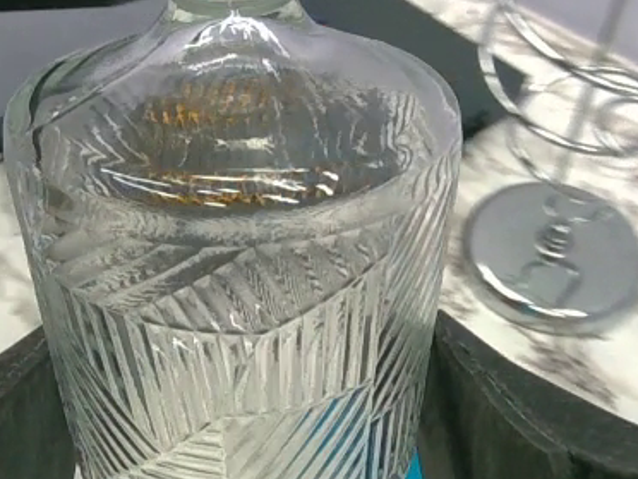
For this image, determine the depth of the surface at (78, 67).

0.095 metres.

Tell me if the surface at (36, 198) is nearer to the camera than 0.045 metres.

No.

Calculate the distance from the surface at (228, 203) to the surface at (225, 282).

0.010 metres.

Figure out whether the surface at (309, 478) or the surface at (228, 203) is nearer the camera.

The surface at (228, 203).

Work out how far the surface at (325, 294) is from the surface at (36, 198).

0.039 metres.

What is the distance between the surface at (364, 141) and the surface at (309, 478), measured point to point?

0.049 metres.

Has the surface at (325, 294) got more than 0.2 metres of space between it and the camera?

No.

